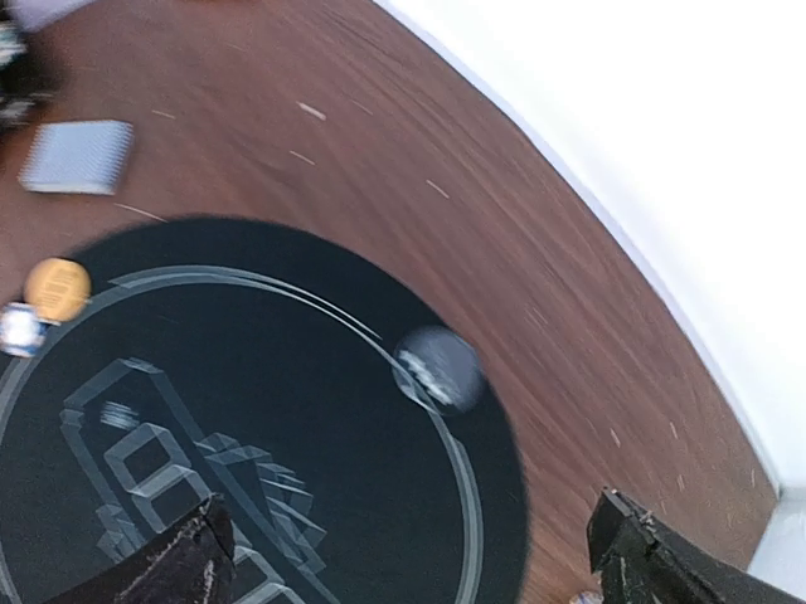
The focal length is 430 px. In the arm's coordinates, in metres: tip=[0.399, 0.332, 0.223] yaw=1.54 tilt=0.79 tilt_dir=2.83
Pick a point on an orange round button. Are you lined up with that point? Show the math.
Orange round button: at (57, 286)
Where the gripper would land if lowered straight down: (335, 473)
Offset right in the image ~ -0.229 m
Offset up in the image ~ 0.118 m
Image right, in the arm's axes = (cos(yaw), sin(yaw)) = (cos(1.54), sin(1.54)) = (0.031, 1.000)
Image up, in the arm's axes = (-sin(yaw), cos(yaw)) = (-1.000, 0.031)
Move = offset right * image right + offset up * image up = -0.229 * (0.031, 1.000) + 0.118 * (-1.000, 0.031) = (-0.125, -0.225) m
Target = tip + move = (0.399, 0.332) + (-0.125, -0.225) = (0.274, 0.107) m
Distance to move = sqrt((-0.125)**2 + (-0.225)**2) = 0.257 m
Lined up (within 0.02 m)? 0.257 >= 0.02, so no
